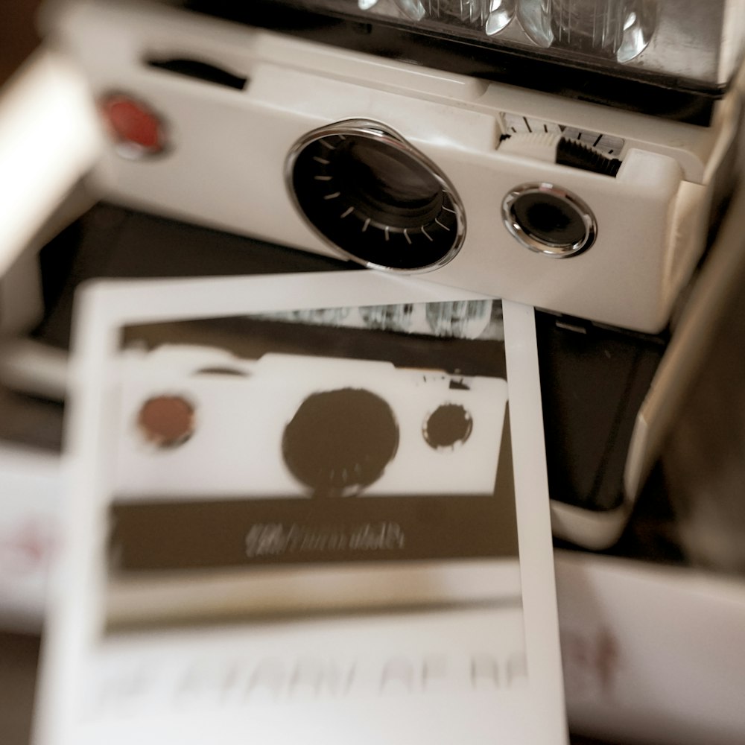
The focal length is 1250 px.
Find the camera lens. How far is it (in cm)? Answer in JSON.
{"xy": [376, 197], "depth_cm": 22.8}
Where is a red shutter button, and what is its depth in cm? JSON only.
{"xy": [132, 126], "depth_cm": 22.3}
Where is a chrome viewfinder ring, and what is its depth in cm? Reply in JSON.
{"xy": [549, 220], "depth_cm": 20.7}
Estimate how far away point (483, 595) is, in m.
0.207
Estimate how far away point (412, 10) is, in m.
0.202
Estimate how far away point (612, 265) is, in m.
0.206
